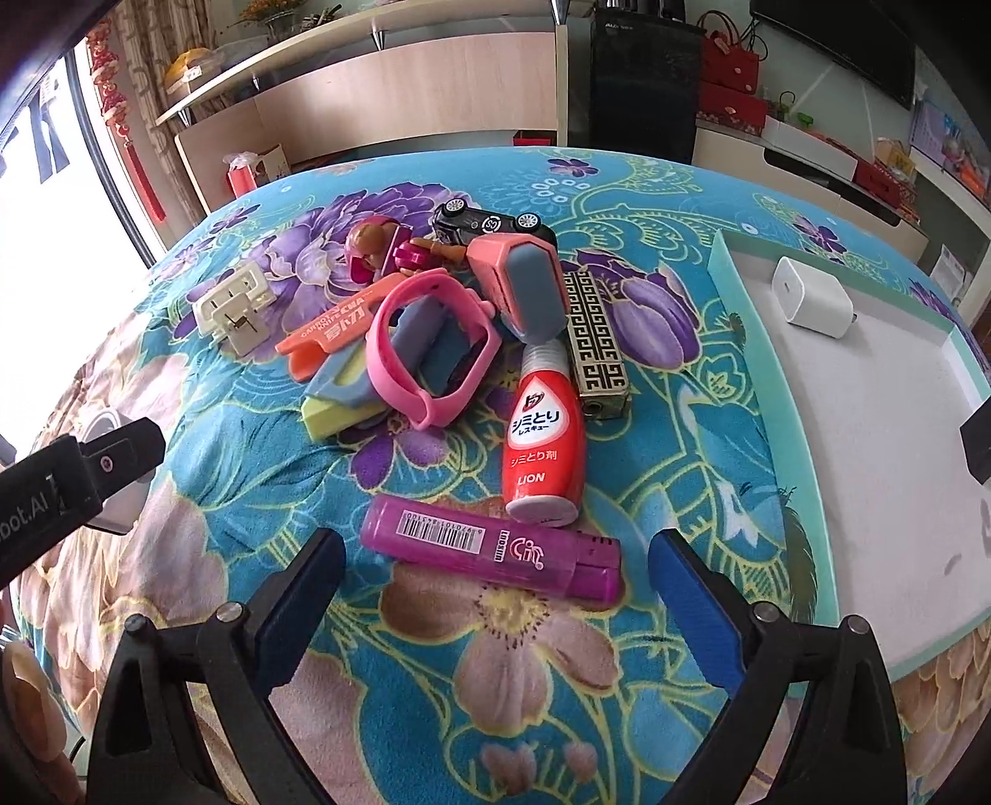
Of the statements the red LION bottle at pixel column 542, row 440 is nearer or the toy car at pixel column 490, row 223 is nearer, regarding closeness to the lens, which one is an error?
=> the toy car is nearer
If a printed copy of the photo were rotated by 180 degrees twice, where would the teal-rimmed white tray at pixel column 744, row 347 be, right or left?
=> right
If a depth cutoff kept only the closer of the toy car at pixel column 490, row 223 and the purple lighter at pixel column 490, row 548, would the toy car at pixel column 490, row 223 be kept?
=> no
